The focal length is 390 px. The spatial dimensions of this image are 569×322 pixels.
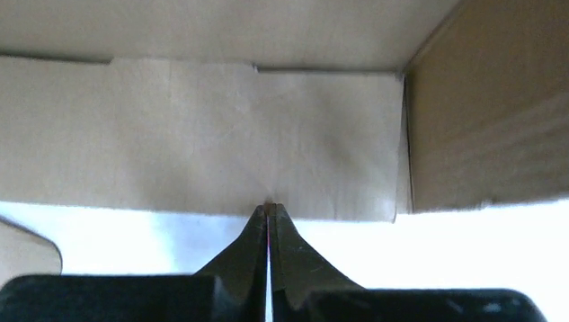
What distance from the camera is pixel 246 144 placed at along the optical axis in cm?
15.4

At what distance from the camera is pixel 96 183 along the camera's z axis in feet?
0.498

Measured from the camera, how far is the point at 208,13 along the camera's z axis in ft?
0.389

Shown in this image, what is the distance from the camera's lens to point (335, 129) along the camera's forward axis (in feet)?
0.507

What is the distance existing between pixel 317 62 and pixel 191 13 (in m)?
0.051

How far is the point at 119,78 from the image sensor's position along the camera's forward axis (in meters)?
0.151

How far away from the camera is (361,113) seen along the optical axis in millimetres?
154

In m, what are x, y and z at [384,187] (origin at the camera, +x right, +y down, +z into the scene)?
(0.039, 0.011, 0.155)

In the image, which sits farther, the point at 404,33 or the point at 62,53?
the point at 62,53

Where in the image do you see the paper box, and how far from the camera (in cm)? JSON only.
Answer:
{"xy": [180, 127], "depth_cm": 15.3}

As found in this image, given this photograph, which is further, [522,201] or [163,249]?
[163,249]

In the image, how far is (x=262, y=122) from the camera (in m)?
0.154

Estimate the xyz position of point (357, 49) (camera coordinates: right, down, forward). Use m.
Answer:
(0.025, -0.039, 0.138)

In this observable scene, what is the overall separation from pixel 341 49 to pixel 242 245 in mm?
77

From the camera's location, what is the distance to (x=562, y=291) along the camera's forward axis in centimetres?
15.9

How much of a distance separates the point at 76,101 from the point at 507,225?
0.181m

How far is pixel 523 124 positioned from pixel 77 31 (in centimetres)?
13.9

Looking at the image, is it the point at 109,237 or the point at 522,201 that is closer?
the point at 522,201
